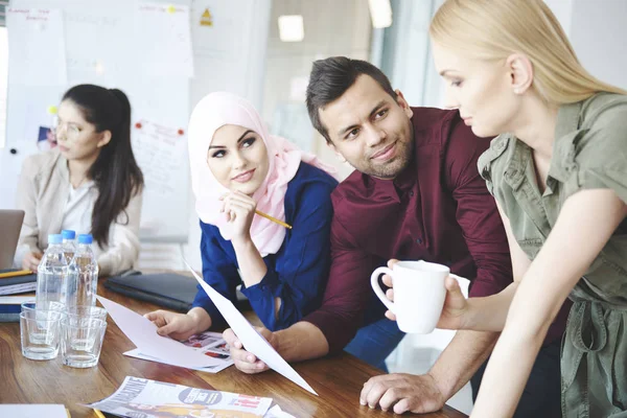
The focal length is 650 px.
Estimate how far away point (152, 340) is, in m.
1.292
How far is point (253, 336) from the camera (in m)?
1.169
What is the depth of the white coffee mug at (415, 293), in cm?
90.7
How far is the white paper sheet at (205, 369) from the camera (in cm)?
125.6
